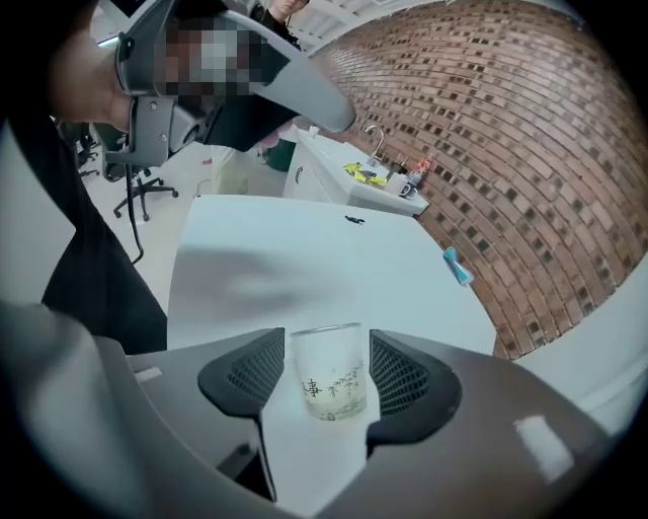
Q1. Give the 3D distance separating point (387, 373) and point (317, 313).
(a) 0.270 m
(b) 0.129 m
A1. (b) 0.129 m

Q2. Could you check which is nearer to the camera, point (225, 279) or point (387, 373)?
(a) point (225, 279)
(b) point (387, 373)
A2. (b) point (387, 373)

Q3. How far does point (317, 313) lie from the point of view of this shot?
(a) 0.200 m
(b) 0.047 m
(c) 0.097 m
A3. (a) 0.200 m

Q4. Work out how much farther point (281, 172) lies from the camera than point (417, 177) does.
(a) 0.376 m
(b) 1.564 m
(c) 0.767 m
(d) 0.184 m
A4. (b) 1.564 m

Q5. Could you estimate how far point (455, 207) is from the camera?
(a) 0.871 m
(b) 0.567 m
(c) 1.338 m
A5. (b) 0.567 m

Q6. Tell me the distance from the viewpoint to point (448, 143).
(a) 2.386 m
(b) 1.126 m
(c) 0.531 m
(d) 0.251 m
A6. (c) 0.531 m

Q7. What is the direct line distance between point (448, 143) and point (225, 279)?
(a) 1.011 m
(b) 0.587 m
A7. (a) 1.011 m

